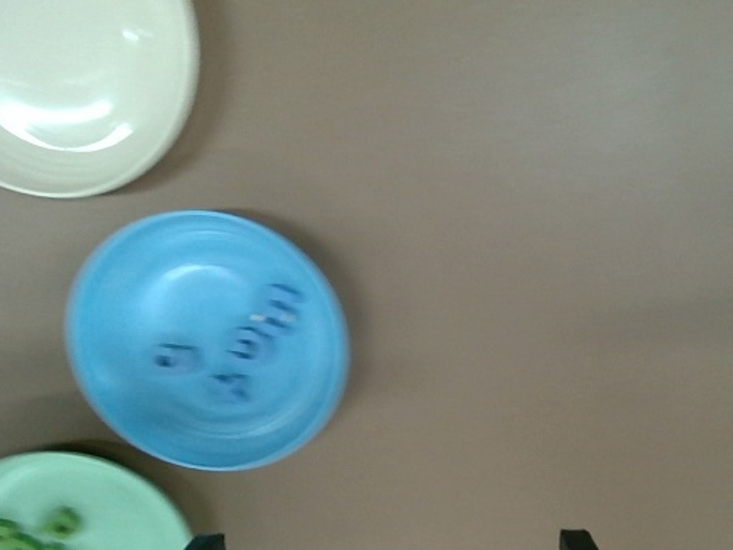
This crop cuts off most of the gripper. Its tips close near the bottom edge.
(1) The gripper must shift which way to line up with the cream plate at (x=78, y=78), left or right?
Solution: The answer is left.
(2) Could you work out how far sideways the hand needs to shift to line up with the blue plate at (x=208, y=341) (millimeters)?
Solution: Approximately 157 millimeters to the left.
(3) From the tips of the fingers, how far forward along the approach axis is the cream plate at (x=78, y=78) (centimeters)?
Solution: Looks like 24.5 centimeters.
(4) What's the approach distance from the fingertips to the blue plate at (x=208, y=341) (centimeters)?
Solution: Looks like 27.6 centimeters.
